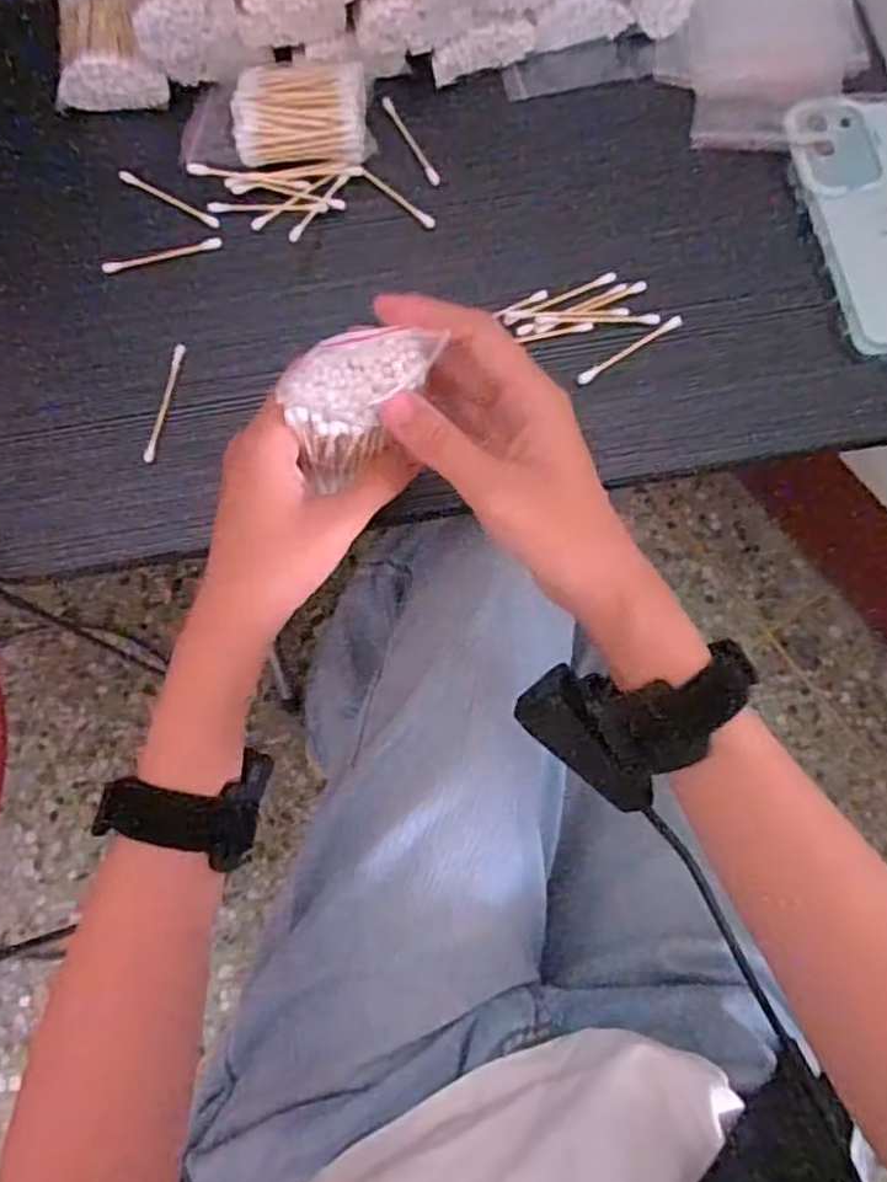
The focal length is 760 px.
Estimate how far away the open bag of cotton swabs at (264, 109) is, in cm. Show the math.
Edges: (182, 139), (369, 132)
Actual span ~ 10.9 cm
Apparent span = sqrt((369 - 182)**2 + (139 - 132)**2) = 187 px
Distance = focal length * actual span / apparent span = 760 * 10.9 / 187 = 44.3 cm
